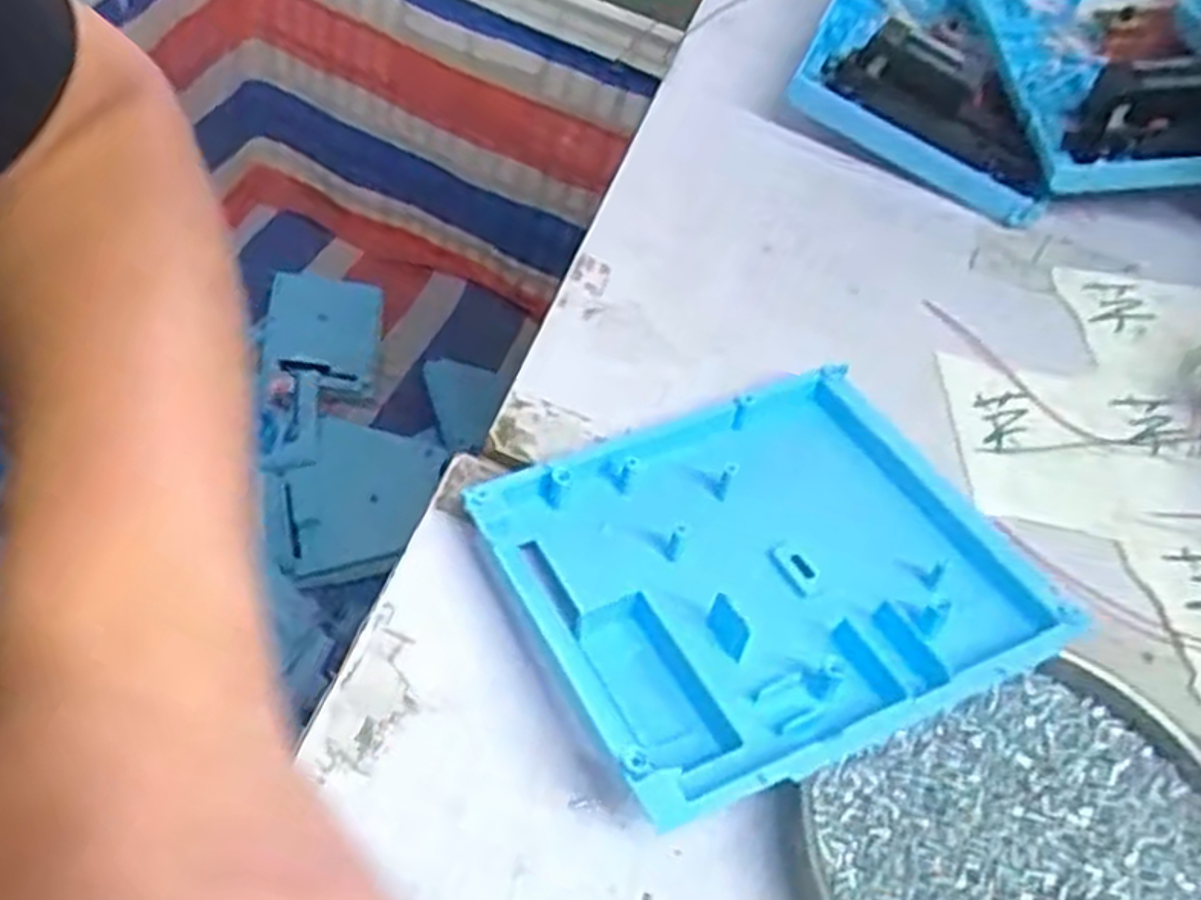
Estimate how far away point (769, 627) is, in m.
0.337
